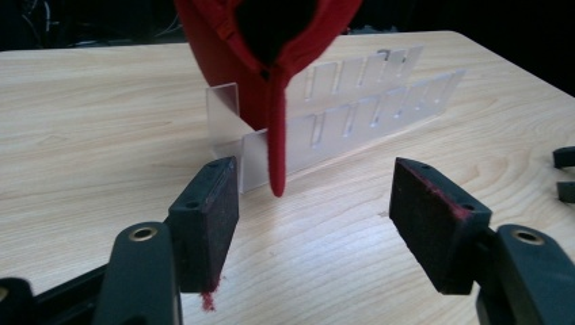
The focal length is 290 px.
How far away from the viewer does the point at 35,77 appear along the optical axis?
1.055 feet

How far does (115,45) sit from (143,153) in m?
1.651

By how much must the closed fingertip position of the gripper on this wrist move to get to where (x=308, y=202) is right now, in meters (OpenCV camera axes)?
(0.008, 0.028, 0.147)

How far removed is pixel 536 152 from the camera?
36.0 cm

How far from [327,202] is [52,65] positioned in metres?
0.356

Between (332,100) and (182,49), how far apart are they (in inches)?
9.07

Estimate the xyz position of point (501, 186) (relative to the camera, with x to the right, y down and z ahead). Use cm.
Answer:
(22.6, 2.3, 30.8)

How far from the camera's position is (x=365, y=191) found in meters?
0.277

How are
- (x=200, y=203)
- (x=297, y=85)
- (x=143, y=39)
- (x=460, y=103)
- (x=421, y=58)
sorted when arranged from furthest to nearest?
(x=143, y=39)
(x=421, y=58)
(x=460, y=103)
(x=297, y=85)
(x=200, y=203)

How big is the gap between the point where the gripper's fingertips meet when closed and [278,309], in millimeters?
124

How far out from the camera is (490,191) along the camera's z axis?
0.987 feet

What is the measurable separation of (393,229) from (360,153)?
0.092m

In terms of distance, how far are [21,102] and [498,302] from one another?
400mm

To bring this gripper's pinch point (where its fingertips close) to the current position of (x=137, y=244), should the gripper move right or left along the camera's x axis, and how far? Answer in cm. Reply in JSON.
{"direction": "left", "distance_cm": 4.2}

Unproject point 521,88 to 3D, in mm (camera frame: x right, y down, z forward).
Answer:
(384, -125, 478)

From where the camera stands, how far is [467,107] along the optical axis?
412mm

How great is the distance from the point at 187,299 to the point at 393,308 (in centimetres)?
14.2

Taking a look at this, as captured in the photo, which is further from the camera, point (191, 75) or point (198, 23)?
point (191, 75)

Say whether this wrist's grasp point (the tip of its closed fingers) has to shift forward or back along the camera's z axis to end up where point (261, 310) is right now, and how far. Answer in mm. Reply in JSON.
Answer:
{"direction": "forward", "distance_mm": 80}

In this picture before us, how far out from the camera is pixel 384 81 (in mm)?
380

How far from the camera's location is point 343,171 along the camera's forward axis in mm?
291

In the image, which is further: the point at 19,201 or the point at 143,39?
the point at 143,39

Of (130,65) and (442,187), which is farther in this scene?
(130,65)

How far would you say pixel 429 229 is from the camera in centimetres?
8.0

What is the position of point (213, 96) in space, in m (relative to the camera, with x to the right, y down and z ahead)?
(-0.063, -0.057, 0.245)

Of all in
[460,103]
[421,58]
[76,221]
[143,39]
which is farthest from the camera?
[143,39]

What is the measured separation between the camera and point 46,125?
0.276 meters
